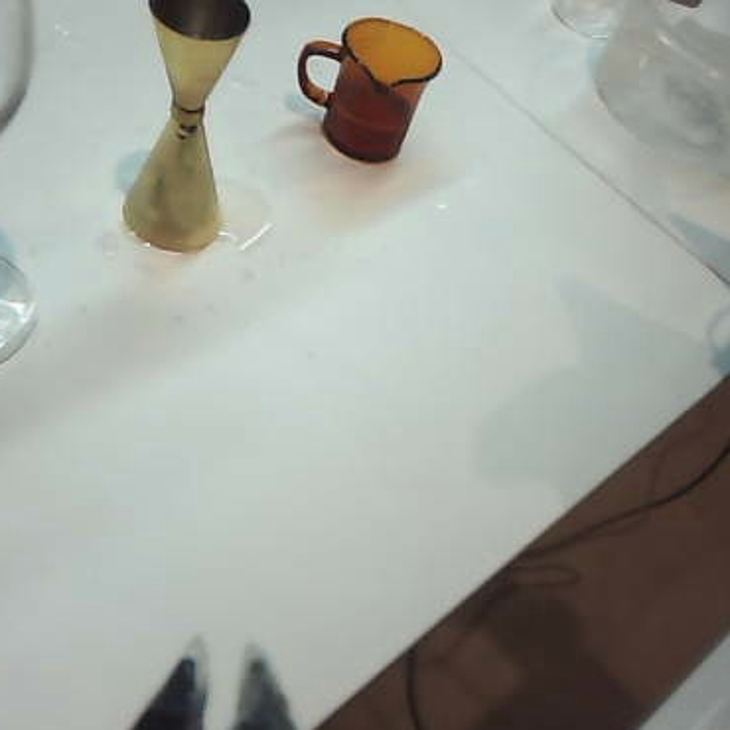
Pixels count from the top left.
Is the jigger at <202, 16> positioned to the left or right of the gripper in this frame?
left
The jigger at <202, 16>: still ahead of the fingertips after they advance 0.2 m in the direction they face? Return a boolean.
true
